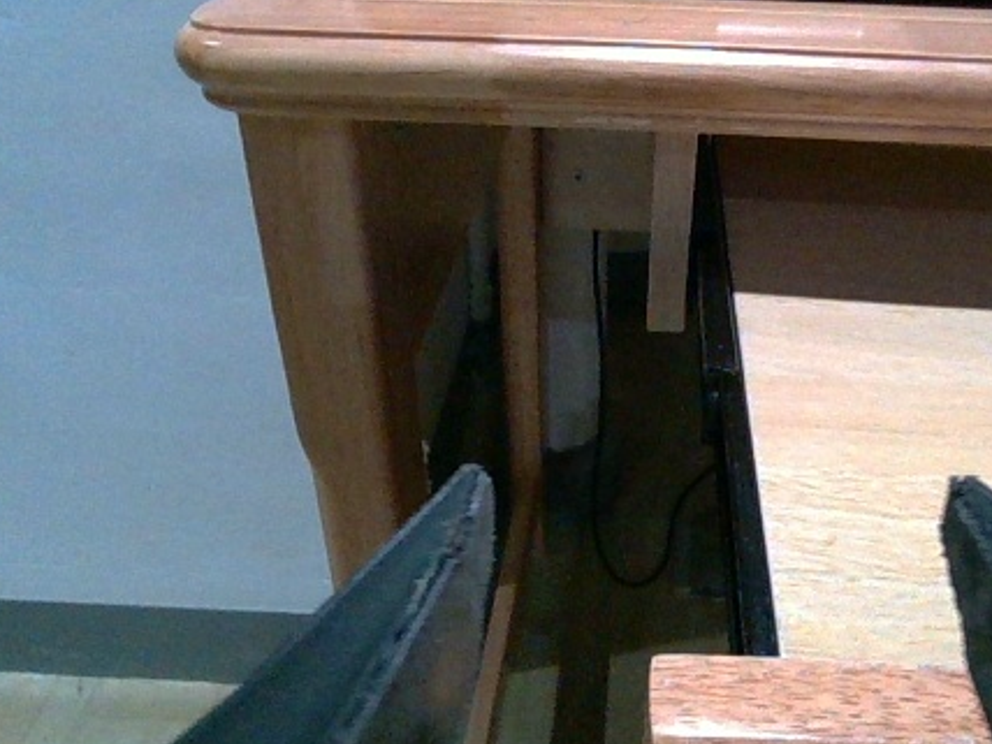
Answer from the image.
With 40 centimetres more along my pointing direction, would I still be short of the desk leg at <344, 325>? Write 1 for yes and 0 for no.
0
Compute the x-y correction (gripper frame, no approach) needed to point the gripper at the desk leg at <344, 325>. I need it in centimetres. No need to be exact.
The in-plane displacement from the gripper axis to the desk leg at <344, 325> amounts to 11 centimetres to the left and 10 centimetres down.
